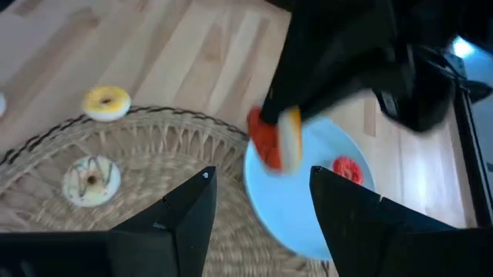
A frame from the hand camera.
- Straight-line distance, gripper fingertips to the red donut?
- approx. 25.9 cm
